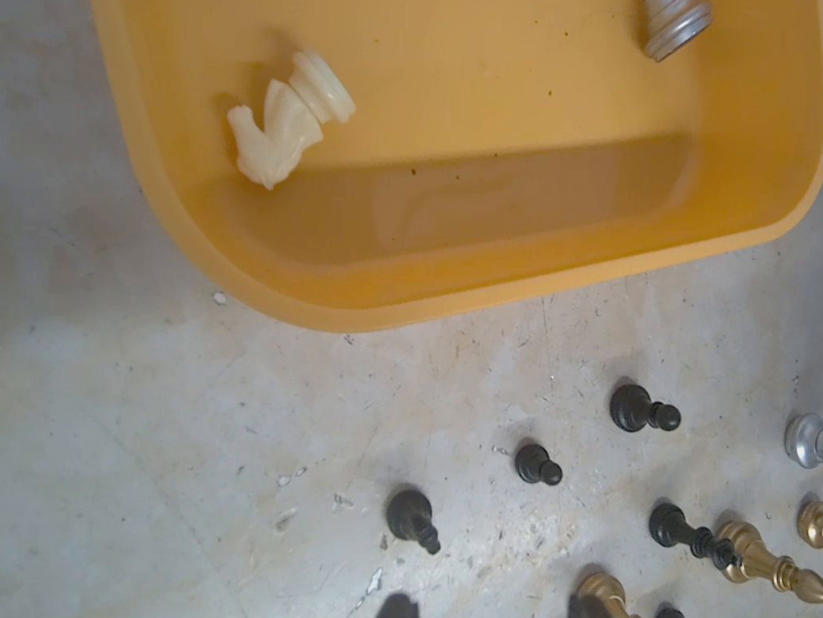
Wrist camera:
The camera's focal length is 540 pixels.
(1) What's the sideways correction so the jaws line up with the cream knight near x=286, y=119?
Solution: Left: 6.0 cm.
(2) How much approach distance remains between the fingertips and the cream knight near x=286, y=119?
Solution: 11.7 cm.
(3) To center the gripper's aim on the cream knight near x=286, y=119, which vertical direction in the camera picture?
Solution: Up.
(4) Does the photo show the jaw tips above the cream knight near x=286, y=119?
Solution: No.
